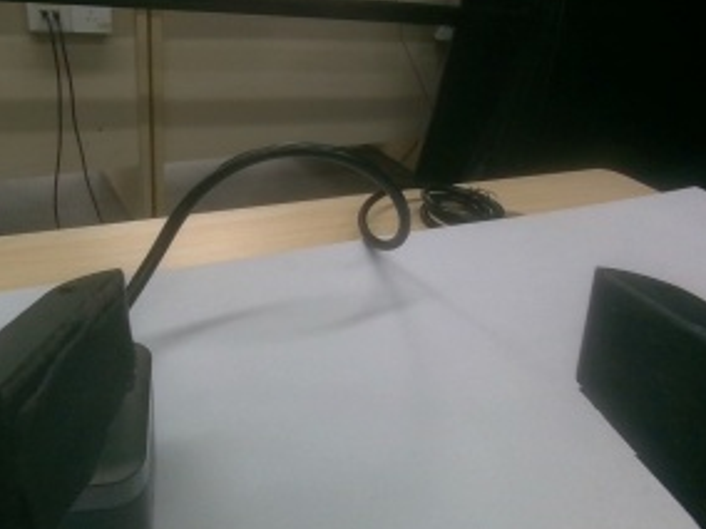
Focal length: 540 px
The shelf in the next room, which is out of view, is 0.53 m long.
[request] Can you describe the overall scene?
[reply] A light wooden table is mostly covered by a large pale sheet, with two dark gripper jaws at the left and right edges. A thick dark cable arches up and curls into a loop, near a coil of thinner cable. Behind the table are a beige wall or panel and a large dark area at the upper right.
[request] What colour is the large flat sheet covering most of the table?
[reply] White or pale grey
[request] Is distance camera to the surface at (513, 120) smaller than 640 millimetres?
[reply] no
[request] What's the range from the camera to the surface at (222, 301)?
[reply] 308 millimetres
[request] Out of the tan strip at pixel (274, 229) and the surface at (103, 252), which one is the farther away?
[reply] the tan strip at pixel (274, 229)
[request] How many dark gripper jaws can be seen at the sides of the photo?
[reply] Two
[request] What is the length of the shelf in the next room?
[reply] The shelf in the next room is 0.53 m long.
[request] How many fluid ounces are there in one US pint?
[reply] There are 16 US fluid ounces in one US pint.
